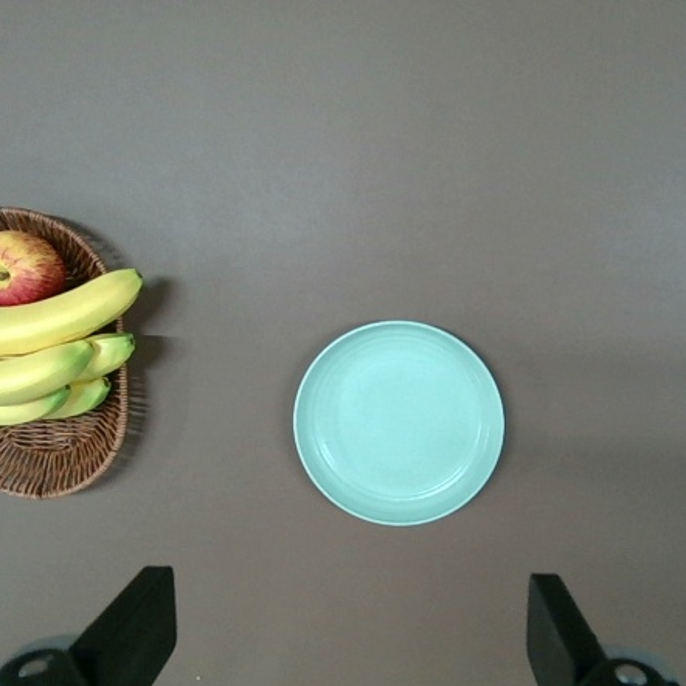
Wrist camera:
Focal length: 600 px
If the gripper moves 20 cm in the direction it points, is it still short of the mint-green plate @ x=401, y=419, or not? Yes or no? yes
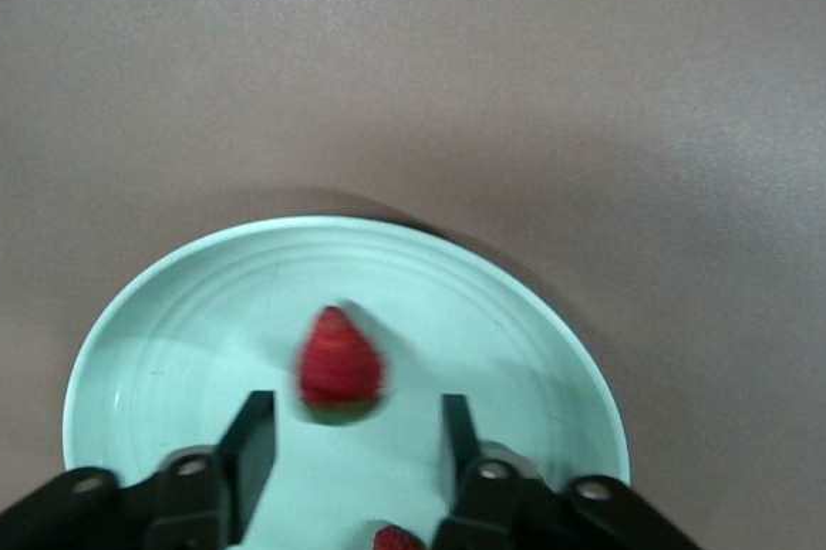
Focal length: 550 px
If the gripper moves 4.6 cm in the direction it points, is it still short of the red strawberry @ x=340, y=370, or not? Yes or no? no
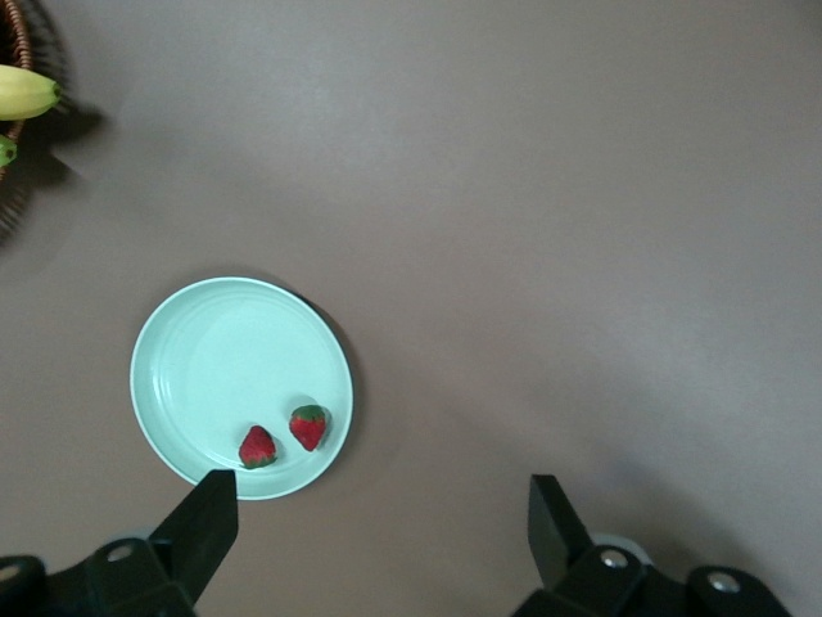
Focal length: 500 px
If the gripper moves 40 cm in the direction it points, is it still short of the red strawberry @ x=306, y=423, or not? Yes or no? no
